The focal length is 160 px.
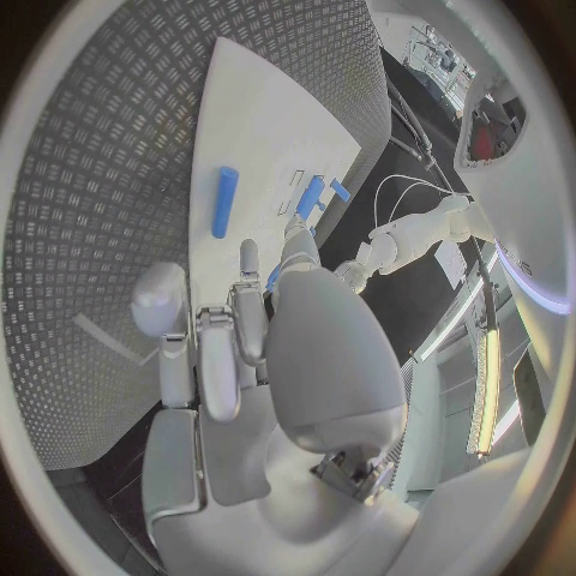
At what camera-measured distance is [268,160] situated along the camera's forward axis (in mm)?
139

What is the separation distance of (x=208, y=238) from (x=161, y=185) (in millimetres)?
66

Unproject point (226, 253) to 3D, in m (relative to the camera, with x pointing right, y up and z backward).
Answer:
(-0.068, 0.033, -0.188)

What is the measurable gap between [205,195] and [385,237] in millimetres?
436

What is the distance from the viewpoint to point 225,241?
0.561 feet

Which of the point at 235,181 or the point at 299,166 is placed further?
the point at 299,166

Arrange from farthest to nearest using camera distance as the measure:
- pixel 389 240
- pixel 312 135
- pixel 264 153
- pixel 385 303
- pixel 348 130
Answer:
pixel 385 303 > pixel 389 240 > pixel 348 130 > pixel 312 135 > pixel 264 153

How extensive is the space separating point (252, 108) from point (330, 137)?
154mm

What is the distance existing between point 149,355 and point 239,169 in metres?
0.23

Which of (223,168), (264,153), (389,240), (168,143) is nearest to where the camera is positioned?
(168,143)

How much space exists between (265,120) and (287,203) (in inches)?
4.08

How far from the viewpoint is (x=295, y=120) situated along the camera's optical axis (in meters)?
0.12

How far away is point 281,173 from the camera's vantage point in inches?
6.62

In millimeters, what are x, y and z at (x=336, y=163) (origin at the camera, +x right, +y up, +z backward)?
(104, 192, -267)

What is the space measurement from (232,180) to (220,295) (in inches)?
6.64

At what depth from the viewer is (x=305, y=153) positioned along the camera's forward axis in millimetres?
175

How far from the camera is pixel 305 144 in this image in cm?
16.2

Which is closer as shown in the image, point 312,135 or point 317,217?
point 312,135

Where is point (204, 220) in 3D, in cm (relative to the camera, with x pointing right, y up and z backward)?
(-6.8, 4.7, -12.7)

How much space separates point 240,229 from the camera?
181mm

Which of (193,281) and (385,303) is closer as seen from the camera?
(193,281)

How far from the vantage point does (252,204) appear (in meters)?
0.17

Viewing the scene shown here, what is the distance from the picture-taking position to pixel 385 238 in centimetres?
37.9
